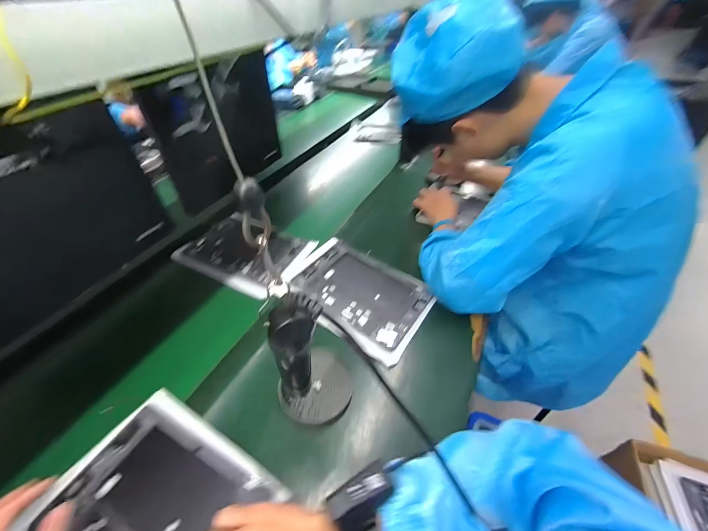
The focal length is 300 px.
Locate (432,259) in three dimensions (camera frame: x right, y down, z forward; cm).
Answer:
(15.8, -1.1, 60.5)

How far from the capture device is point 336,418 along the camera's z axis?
45.9cm

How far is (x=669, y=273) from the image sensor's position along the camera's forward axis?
0.505 metres

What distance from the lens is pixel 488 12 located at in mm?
441

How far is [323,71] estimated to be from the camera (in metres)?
1.888

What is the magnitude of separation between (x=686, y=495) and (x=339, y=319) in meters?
0.781

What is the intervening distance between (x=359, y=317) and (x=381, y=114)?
1242 mm

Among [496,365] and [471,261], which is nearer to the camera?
[471,261]

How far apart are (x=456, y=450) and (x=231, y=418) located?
322mm

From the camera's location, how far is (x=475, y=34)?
423mm

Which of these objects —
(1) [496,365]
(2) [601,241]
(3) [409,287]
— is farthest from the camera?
(1) [496,365]

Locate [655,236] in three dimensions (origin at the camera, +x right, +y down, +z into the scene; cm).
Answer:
(44.9, -4.3, 44.6)

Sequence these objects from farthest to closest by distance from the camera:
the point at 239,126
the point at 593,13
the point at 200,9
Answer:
1. the point at 593,13
2. the point at 239,126
3. the point at 200,9

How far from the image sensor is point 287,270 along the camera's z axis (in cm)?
65.0

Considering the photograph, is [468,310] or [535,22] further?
[535,22]

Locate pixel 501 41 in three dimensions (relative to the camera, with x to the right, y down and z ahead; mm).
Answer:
(205, -312, 417)

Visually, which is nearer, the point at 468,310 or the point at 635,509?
the point at 635,509

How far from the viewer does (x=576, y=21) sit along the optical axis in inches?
57.30

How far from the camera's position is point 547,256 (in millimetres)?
477

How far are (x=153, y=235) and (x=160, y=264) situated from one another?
7.4cm

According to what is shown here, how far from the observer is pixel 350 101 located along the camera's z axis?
1.617 meters

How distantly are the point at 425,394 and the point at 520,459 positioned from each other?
0.201 m

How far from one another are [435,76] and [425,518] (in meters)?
0.557
